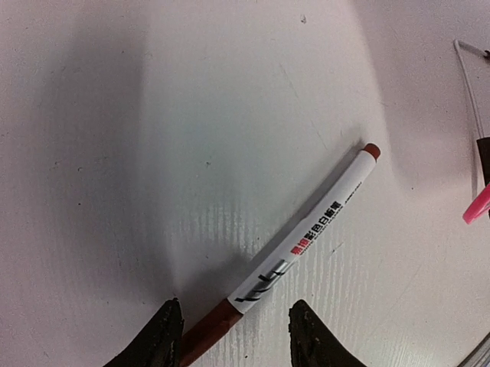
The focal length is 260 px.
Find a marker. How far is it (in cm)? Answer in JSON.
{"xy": [225, 315], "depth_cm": 10.1}
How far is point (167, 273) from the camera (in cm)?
10.0
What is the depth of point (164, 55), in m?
0.098
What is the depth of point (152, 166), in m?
0.098
